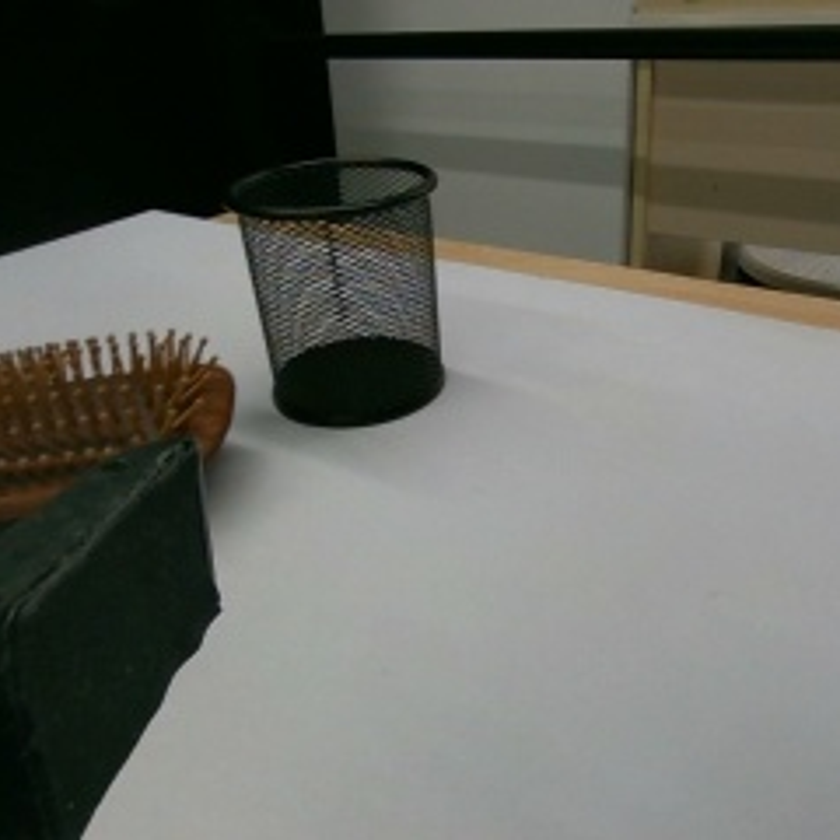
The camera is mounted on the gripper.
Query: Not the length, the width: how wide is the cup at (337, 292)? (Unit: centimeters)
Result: 7.5
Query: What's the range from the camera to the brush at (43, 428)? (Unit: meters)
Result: 0.300
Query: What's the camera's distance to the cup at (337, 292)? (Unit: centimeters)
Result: 30.6
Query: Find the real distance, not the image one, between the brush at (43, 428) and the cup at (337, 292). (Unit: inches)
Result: 5.0
